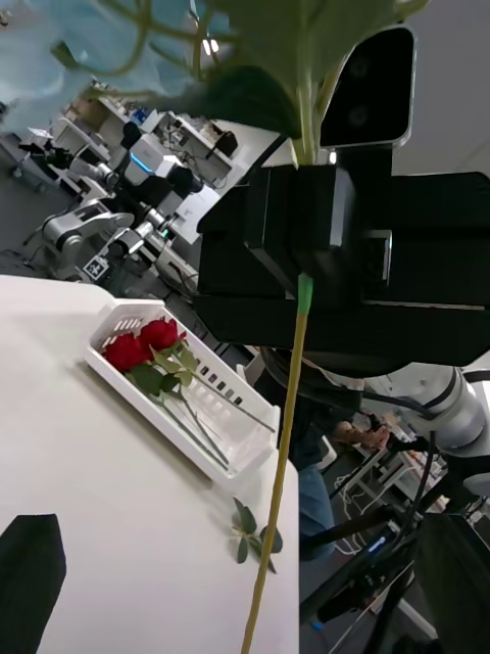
**How far is the spot at pixel (79, 507) from me, looking through this camera? In centimetres, please. Reply in plain English.**
The estimated depth of the spot at pixel (79, 507) from the camera is 42.5 cm.

**quick check: the spot at pixel (94, 398) or the spot at pixel (298, 87) closer to cam? Reply in plain English.**
Between the spot at pixel (298, 87) and the spot at pixel (94, 398), the nearer to the camera turns out to be the spot at pixel (298, 87).

**Relative to the spot at pixel (131, 144), how far back does the spot at pixel (44, 193) sit? In centimetres, please. Reply in plain English.**
From the viewpoint, the spot at pixel (44, 193) is farther than the spot at pixel (131, 144) by approximately 267.9 cm.

**Estimate the true distance between the spot at pixel (145, 257) and the spot at pixel (131, 144). In centimetres, please. Reply in plain English.**
The direct distance between the spot at pixel (145, 257) and the spot at pixel (131, 144) works out to 324.6 cm.

**What's the range from the camera to the spot at pixel (145, 257)? In centimetres, please. Reply in plain English.**
Seen from the camera, the spot at pixel (145, 257) lies at a depth of 532.9 cm.

